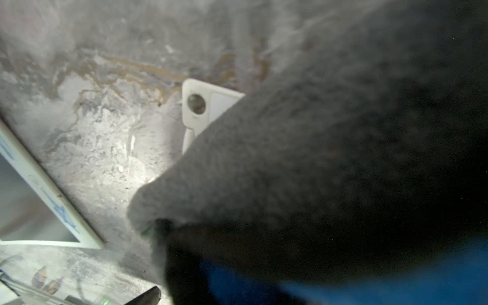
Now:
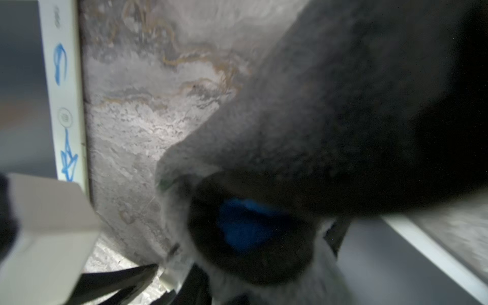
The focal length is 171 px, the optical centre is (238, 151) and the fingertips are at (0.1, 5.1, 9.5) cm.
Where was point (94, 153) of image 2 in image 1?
[73, 199]
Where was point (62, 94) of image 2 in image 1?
[21, 165]
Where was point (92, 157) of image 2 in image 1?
[74, 202]
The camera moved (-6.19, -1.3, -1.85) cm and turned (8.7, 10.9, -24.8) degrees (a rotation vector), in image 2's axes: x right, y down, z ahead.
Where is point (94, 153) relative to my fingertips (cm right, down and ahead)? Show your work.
In image 1: (73, 199)
Lens distortion: small
With the camera's turn undone = (73, 199) rotated by (-8.7, -10.9, 24.8) degrees = (-24, 138)
Shift in x = -24 − 94 = -118 px
Pixels from centre = -24 − 238 = -262 px
Depth = (focal length × move right − pixels from centre × move ahead) / shift = (171 × (-6.19) − (-262) × (-1.85)) / (-118) = (-1058.49 − 484.7) / (-118) = -1543.19 / (-118) = 13.1 cm
Right of the camera = (x − centre x) × depth / focal length = (94 − 238) × 13.1 / 171 = -11.0 cm
Down from the camera = (y − centre y) × depth / focal length = (153 − 151) × 13.1 / 171 = 0.2 cm
Offset = (right, down, depth) − fingertips = (-11.0, 0.2, 13.1) − (0.1, 5.1, 9.5) = (-11.1, -4.9, 3.6) cm
Between the fingers? no
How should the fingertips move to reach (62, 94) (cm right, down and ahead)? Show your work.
In image 1: (21, 165)
Lens distortion: small
With the camera's turn undone = (21, 165) rotated by (-8.7, -10.9, 24.8) degrees = (-70, 69)
Shift in x = -70 − 62 = -132 px
Pixels from centre = -70 − 238 = -308 px
Depth = (focal length × move right − pixels from centre × move ahead) / shift = (171 × (-6.19) − (-308) × (-1.85)) / (-132) = (-1058.49 − 569.8) / (-132) = -1628.29 / (-132) = 12.3 cm
Right of the camera ≈ -12.7 cm
Down from the camera ≈ -3.8 cm
Offset = (right, down, depth) − fingertips = (-12.7, -3.8, 12.3) − (0.1, 5.1, 9.5) = (-12.8, -8.9, 2.8) cm
Between the fingers? no
